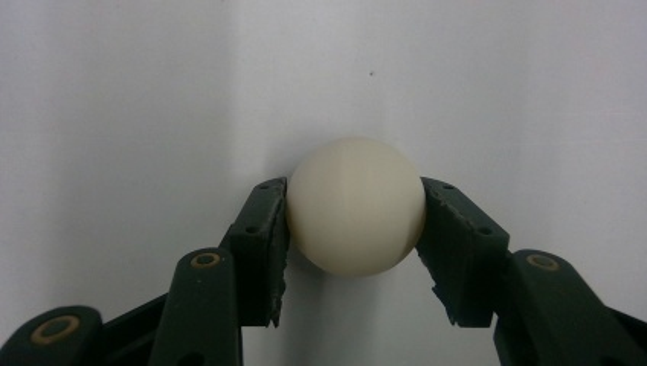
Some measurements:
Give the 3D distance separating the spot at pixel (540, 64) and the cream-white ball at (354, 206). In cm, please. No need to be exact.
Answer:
roughly 10 centimeters
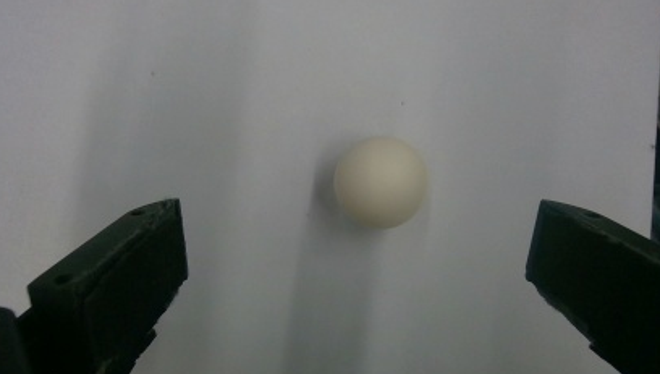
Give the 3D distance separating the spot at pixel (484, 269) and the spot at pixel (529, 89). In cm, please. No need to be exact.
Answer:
roughly 10 centimeters
